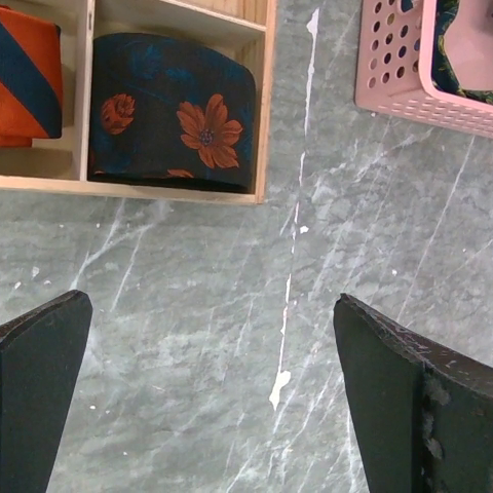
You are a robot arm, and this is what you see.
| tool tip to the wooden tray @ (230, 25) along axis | 201 mm. |
